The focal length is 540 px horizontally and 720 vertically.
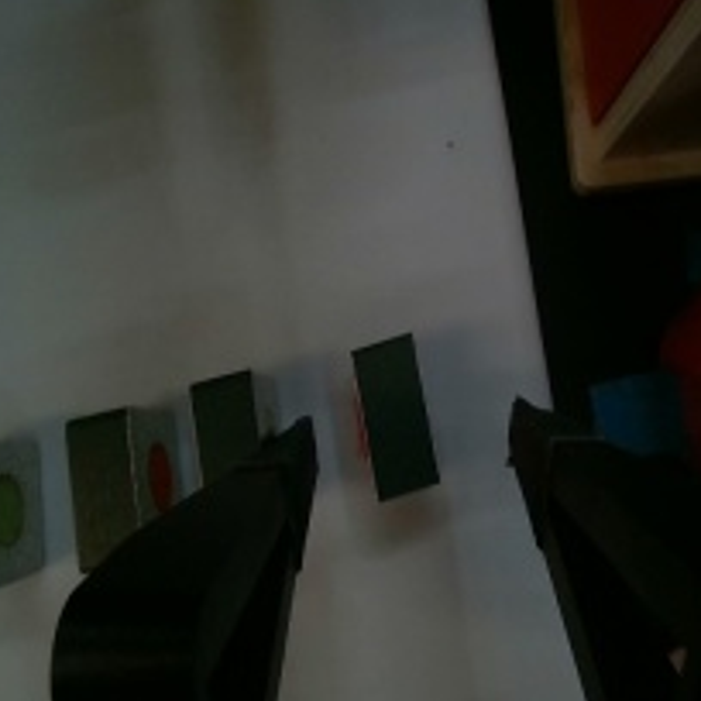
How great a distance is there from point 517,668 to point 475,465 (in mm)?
60

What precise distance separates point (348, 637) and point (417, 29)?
185mm

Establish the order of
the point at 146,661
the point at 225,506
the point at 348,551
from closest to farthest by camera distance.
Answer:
the point at 146,661
the point at 225,506
the point at 348,551

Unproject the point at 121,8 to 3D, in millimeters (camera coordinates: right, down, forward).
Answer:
(-94, -106, 232)

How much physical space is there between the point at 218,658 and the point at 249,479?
3.2 cm

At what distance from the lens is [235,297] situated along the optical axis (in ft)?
0.714

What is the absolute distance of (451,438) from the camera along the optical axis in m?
0.207

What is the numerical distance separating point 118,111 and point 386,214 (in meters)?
0.114

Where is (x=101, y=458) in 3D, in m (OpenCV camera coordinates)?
(-0.082, 0.027, 0.182)

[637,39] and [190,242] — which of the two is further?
[190,242]

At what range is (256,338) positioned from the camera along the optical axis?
0.216 m

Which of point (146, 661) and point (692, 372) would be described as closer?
point (146, 661)

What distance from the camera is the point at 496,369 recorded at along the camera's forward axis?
0.208 meters

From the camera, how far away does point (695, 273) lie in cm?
20.5

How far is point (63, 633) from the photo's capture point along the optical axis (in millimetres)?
73

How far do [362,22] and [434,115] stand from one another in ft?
0.138

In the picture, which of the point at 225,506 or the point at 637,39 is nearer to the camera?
the point at 225,506

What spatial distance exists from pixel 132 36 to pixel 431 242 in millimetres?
139

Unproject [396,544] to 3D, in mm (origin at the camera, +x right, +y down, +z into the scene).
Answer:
(18, 56, 205)

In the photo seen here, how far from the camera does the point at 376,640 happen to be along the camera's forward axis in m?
0.202

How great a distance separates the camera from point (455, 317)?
211 millimetres

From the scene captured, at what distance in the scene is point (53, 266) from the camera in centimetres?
22.4

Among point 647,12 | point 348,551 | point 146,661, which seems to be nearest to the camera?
point 146,661
